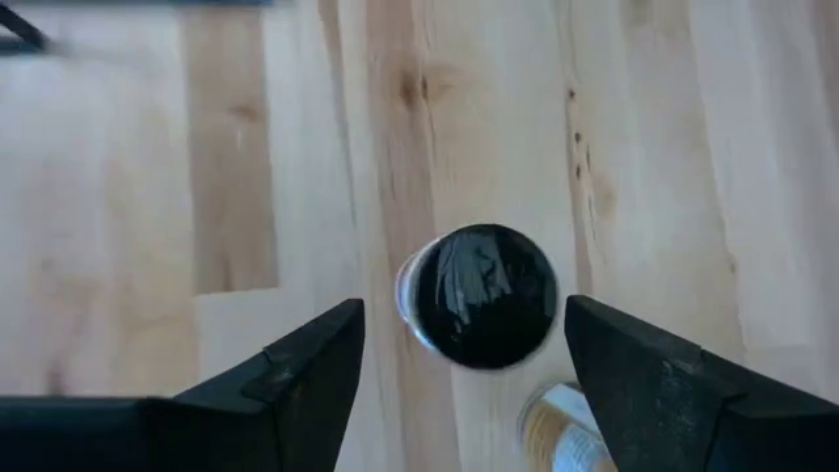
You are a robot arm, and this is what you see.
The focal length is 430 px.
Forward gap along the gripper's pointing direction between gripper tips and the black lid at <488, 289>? ~0.016 meters
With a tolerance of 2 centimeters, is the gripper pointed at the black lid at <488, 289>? yes
